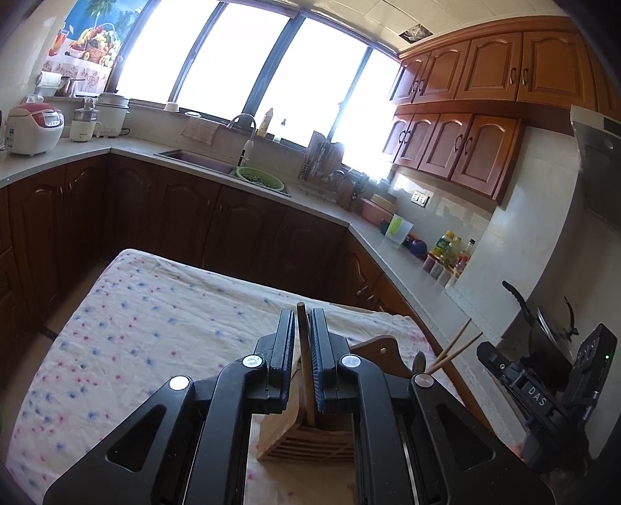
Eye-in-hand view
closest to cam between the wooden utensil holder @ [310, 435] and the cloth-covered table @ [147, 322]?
Looks like the wooden utensil holder.
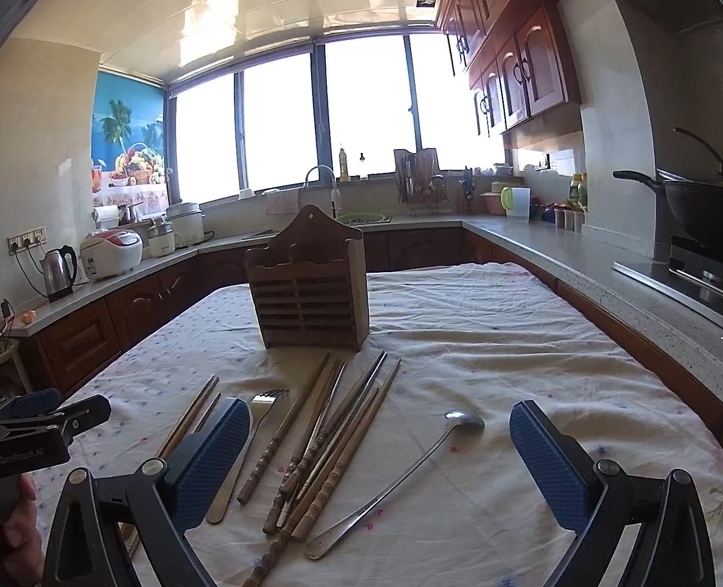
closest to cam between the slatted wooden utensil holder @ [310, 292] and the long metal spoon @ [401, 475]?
Looks like the long metal spoon.
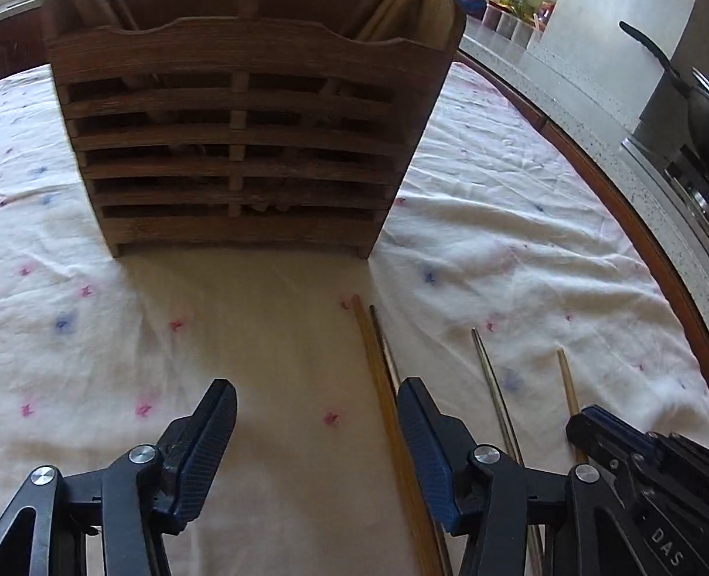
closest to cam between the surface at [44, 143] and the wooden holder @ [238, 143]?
Looks like the wooden holder @ [238, 143].
